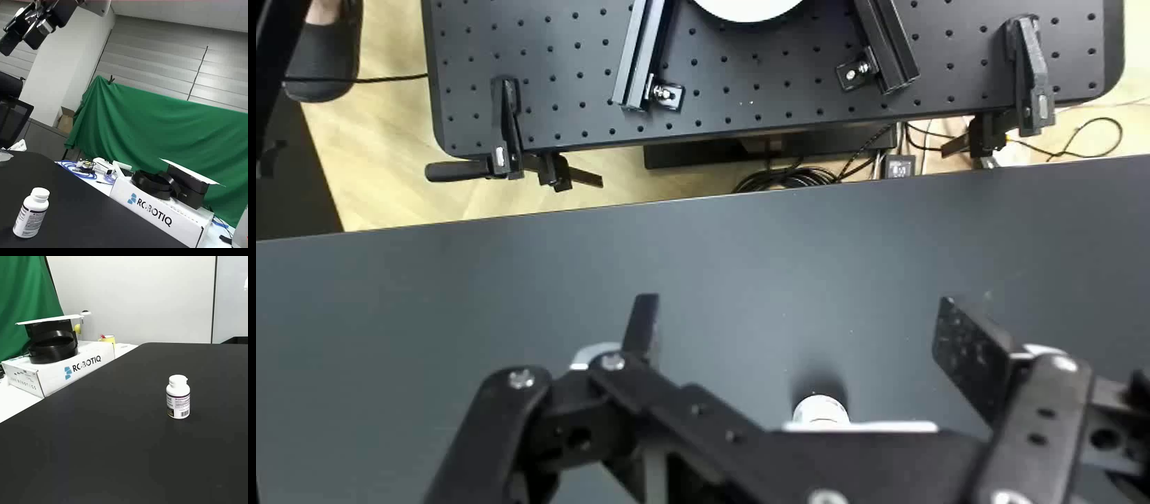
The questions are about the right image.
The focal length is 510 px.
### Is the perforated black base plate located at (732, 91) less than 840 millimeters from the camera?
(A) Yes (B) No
A

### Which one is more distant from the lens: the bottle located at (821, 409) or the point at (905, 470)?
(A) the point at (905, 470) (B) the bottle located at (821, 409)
B

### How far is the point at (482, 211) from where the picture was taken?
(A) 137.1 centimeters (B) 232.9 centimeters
A

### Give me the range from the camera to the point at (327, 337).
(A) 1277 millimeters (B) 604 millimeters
B

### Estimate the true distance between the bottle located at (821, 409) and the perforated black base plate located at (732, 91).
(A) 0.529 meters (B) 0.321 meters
B

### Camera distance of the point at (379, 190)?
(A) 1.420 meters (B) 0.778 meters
A

